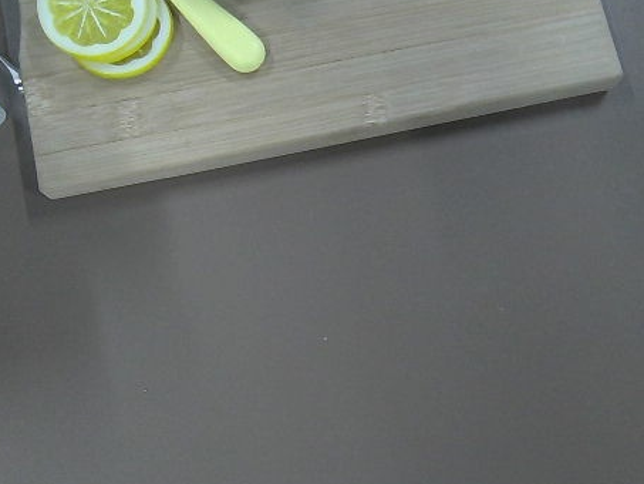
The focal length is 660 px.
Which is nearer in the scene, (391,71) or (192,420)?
(192,420)

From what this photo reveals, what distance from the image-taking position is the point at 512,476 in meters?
0.347

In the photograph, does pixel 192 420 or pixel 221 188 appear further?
pixel 221 188

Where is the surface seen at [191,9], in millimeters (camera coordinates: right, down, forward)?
(-72, -127, 368)

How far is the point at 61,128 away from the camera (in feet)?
1.178

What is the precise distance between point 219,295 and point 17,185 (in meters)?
0.128

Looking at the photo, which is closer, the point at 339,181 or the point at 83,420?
the point at 83,420

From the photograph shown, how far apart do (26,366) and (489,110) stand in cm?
29.1

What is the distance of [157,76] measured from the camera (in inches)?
14.46

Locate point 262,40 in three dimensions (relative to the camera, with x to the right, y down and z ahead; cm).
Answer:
(-3.3, -11.2, 37.5)

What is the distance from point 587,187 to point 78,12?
11.66 inches

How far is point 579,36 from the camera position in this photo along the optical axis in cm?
38.7

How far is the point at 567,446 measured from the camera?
35.3 centimetres

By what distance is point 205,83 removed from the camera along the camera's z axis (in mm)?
368

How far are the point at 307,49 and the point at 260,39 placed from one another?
2.7 centimetres

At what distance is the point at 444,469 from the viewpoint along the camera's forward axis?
1.136 feet

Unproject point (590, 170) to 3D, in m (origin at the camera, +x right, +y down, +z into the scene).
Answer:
(0.154, -0.041, 0.386)

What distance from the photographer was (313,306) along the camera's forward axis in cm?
36.1

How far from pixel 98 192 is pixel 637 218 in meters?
0.304

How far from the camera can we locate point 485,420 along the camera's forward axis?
353mm

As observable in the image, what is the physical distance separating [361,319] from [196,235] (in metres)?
0.102
